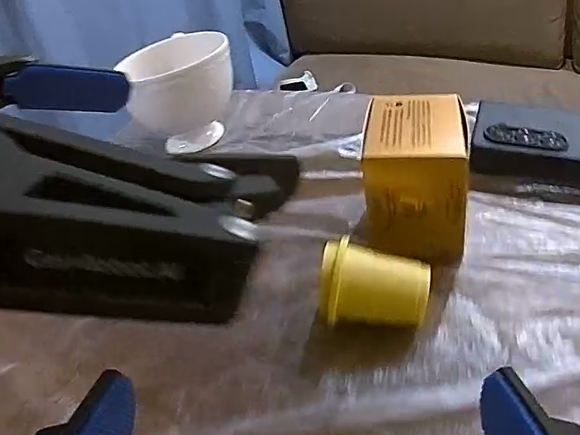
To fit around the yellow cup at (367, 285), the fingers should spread 2.9 centimetres.
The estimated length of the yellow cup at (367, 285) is 4.4 centimetres.
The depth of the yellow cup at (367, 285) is 19.5 centimetres.
